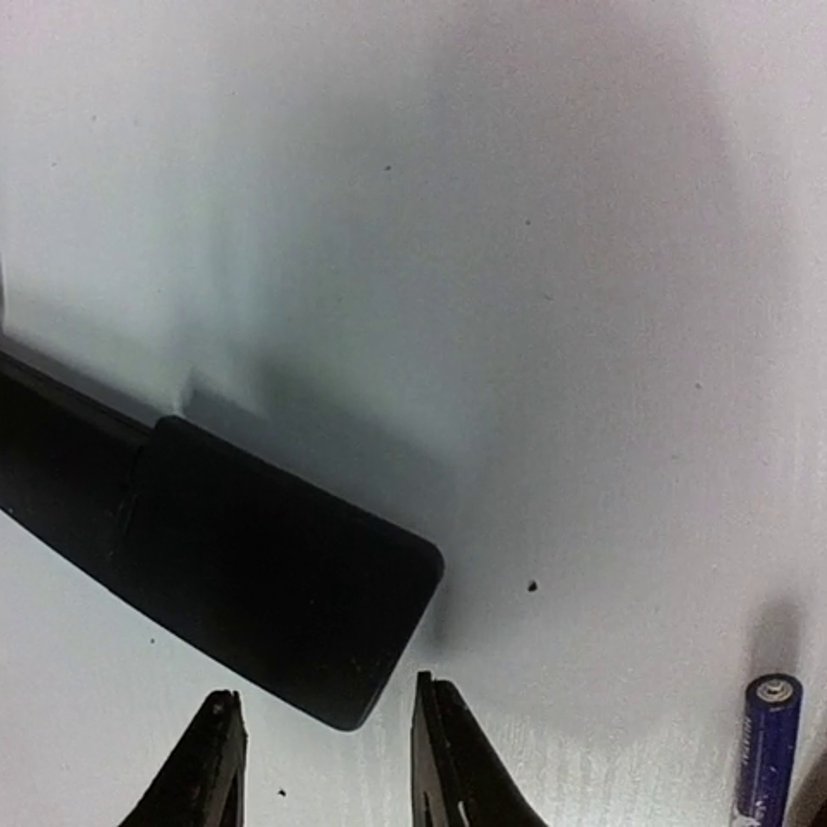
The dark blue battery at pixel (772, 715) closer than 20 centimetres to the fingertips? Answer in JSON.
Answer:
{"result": true}
